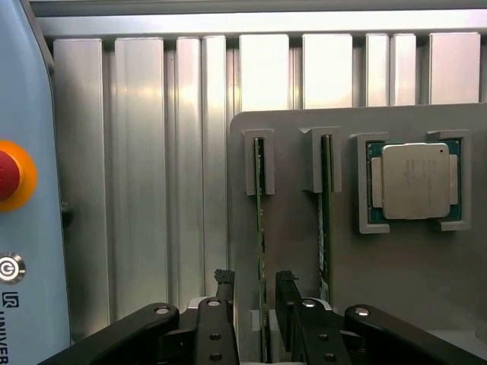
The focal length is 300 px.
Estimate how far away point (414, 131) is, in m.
0.182
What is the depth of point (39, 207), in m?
0.156
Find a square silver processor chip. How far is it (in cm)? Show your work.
Position in the image: (415, 167)
Edges: (415, 144), (416, 219)
Span in the image = sqrt((416 - 415)**2 + (219 - 144)**2) = 75 px
Real span ~ 4.3 cm
Depth = focal length * real span / span in the image = 300 * 4.3 / 75 = 17.2 cm
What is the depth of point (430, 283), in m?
0.185
